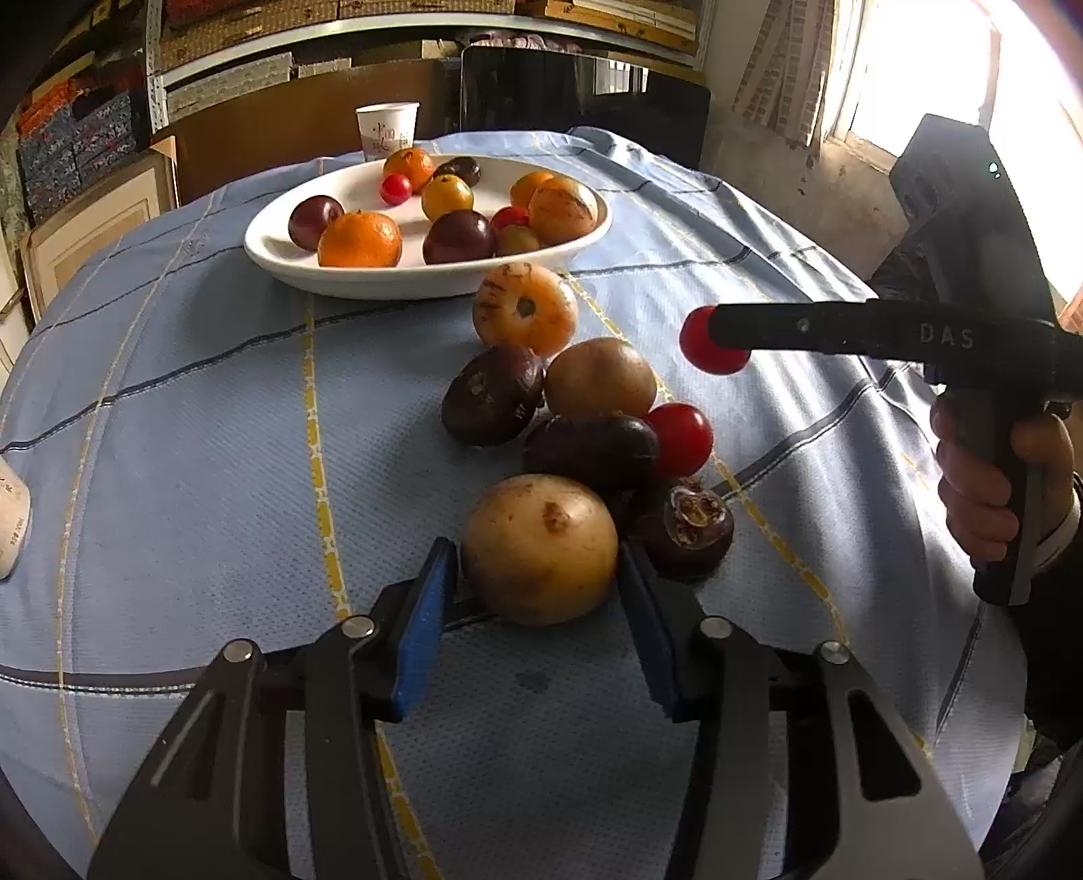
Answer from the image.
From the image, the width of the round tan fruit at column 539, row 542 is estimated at 42 mm.
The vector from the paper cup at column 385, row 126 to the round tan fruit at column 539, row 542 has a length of 466 mm.
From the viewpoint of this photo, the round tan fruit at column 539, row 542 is 101 mm away.
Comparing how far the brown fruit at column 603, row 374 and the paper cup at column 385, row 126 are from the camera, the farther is the paper cup.
